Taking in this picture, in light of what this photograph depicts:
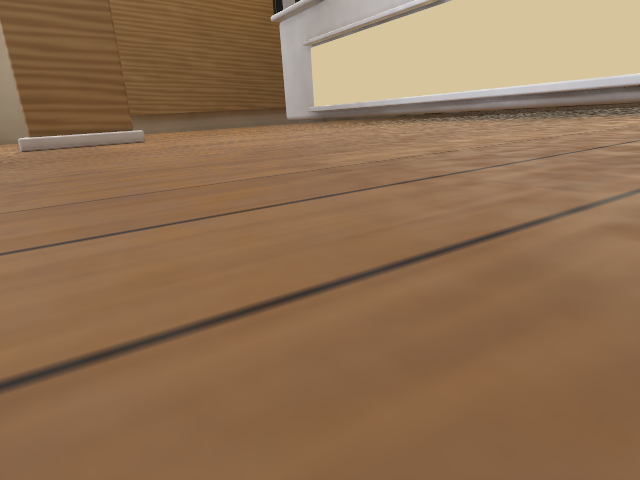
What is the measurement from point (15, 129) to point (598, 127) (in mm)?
4521

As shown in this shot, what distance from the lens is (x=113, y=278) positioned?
20.9cm

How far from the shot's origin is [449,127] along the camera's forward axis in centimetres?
159.6

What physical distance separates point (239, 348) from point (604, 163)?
0.509m

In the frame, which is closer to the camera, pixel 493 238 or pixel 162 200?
pixel 493 238

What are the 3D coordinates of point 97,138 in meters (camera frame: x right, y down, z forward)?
(-1.054, -0.481, 1.941)

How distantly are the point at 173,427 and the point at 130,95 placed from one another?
469.7 centimetres

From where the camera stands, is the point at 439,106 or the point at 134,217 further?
the point at 439,106

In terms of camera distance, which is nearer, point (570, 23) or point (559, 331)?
point (559, 331)

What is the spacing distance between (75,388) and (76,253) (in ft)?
0.526

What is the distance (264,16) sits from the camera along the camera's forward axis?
15.322ft

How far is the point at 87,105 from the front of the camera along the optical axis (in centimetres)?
192.5

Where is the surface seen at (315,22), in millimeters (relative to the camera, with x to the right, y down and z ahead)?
(-35, -1676, 3156)

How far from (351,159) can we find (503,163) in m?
0.246

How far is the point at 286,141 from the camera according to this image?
1.346 metres

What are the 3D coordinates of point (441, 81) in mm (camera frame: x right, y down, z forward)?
(667, -871, 2250)

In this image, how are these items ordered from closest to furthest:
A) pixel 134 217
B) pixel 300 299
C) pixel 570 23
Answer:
pixel 300 299
pixel 134 217
pixel 570 23

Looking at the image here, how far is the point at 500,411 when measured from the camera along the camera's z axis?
10.2cm

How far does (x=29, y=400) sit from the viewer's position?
0.117m

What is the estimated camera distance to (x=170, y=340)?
0.476 ft

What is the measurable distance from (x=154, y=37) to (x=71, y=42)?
8.629 ft

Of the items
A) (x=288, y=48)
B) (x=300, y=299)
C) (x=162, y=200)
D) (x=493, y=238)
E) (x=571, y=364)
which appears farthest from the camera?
(x=288, y=48)

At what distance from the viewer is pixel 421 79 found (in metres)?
2.367
